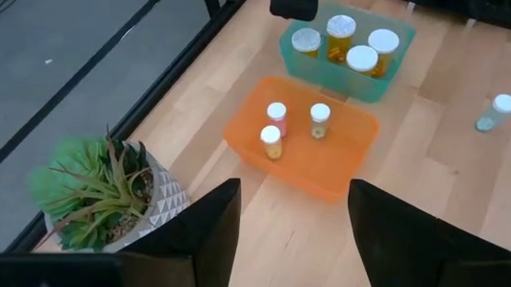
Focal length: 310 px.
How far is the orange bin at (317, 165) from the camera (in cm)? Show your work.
Real size: about 19.5 cm
Edges: (242, 104), (360, 165)
Apparent size = sqrt((360 - 242)^2 + (165 - 104)^2) = 133 px
Distance from the camera = focal length * real size / apparent size = 310 * 19.5 / 133 = 45.5 cm
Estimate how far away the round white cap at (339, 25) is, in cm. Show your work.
Real size: about 4.4 cm
Edges: (328, 24), (355, 28)
Apparent size = sqrt((355 - 328)^2 + (28 - 24)^2) = 27 px
Distance from the camera = focal length * real size / apparent size = 310 * 4.4 / 27 = 50.5 cm
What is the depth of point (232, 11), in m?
0.634
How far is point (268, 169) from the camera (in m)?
0.448
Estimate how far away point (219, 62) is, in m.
0.580
